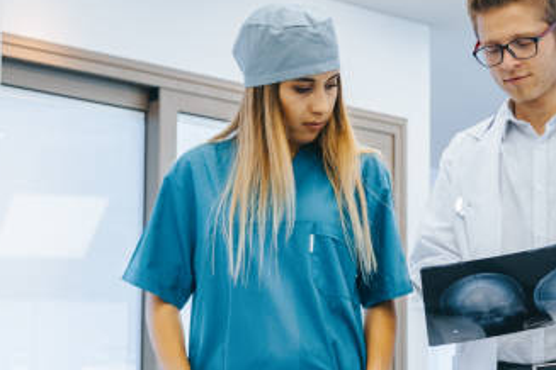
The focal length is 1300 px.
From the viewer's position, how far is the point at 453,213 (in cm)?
201

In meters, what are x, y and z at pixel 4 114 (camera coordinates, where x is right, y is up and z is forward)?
(-0.95, 0.24, 4.49)

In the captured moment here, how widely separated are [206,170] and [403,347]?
12.3 ft

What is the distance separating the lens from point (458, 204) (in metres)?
2.02

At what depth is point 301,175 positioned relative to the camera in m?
1.88

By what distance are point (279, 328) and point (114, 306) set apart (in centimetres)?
302

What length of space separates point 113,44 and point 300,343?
3.07 meters

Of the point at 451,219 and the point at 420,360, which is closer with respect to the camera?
the point at 451,219

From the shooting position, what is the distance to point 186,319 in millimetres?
4825

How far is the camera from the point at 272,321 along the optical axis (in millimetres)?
1776

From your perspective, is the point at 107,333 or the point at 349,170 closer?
the point at 349,170

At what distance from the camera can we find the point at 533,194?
1940mm

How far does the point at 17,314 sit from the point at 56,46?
937mm

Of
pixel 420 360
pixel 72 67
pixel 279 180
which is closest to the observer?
pixel 279 180

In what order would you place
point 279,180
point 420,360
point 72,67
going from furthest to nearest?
point 420,360 > point 72,67 > point 279,180

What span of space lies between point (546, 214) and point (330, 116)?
0.35 meters

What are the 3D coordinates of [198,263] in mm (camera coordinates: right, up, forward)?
(-115, -114, 1860)

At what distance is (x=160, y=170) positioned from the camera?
482 centimetres

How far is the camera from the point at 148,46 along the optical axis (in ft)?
15.8

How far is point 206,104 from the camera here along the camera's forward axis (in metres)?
5.00

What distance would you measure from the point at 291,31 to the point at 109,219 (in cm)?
300

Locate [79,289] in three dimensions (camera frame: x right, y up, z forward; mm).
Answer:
(-709, -373, 4620)
